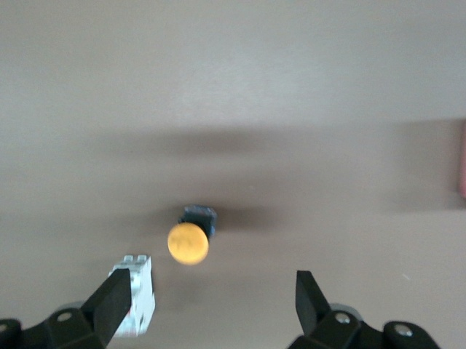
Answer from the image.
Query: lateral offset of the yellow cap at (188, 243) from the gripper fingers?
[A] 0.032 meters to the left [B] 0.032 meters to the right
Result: A
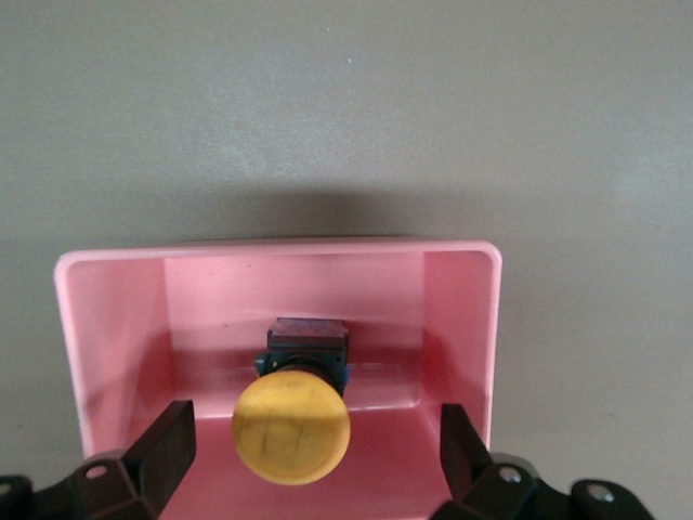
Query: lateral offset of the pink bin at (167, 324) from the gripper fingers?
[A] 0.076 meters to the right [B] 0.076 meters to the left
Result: B
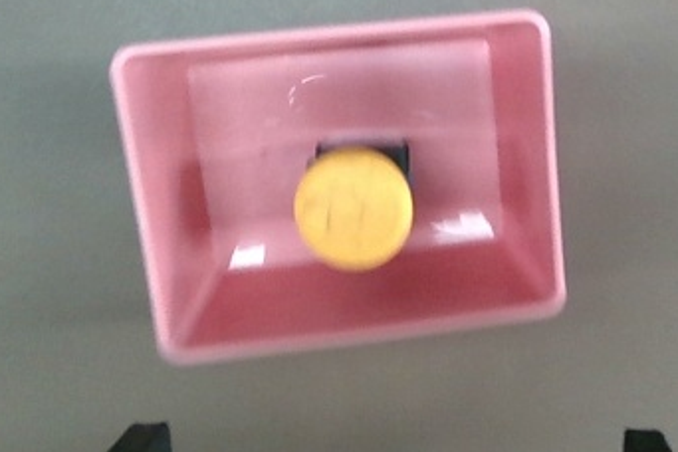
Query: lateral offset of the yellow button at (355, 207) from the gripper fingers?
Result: 0.020 meters to the left
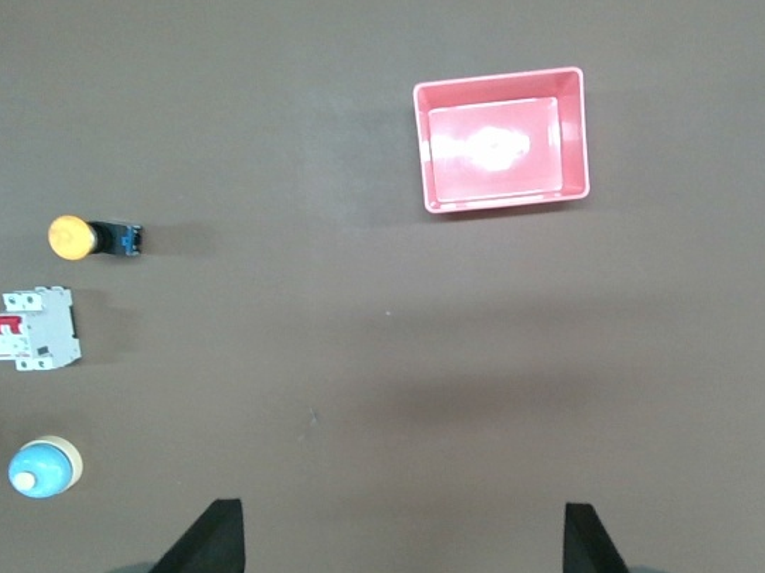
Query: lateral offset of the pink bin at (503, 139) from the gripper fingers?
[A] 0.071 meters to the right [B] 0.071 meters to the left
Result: A
